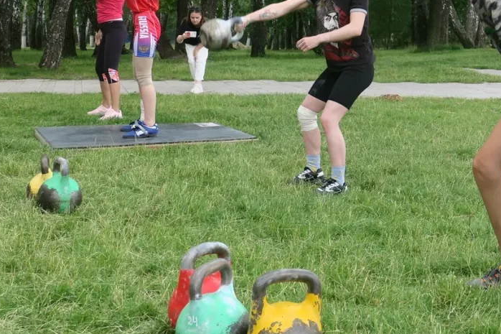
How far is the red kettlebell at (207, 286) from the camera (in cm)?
279.1
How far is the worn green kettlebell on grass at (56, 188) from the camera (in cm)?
456.6
